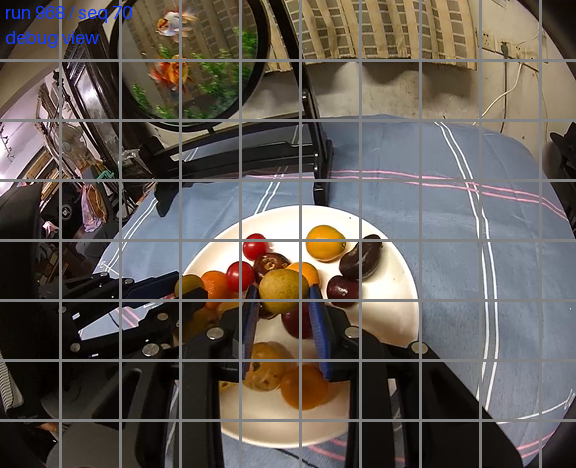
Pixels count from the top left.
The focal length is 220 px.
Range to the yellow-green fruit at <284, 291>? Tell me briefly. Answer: Around 10.9 cm.
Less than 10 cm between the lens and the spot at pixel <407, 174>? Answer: Nope.
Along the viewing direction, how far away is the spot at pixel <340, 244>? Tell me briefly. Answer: I'd estimate 21.6 cm.
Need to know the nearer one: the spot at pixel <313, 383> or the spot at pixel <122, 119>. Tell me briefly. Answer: That would be the spot at pixel <313, 383>.
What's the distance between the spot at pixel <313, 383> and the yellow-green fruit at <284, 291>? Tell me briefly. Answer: Estimated: 8.7 cm.
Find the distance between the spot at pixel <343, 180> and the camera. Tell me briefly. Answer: Depth: 31.2 cm.
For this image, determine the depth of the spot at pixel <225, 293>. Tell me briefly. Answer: Somewhere near 21.8 cm.
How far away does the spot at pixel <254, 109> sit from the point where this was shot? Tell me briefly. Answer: 94.9 cm, roughly.
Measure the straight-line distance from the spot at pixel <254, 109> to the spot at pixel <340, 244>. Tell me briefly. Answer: Approximately 98.4 cm.
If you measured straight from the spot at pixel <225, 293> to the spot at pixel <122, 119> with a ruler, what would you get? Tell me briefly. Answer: That's roughly 148.1 cm.
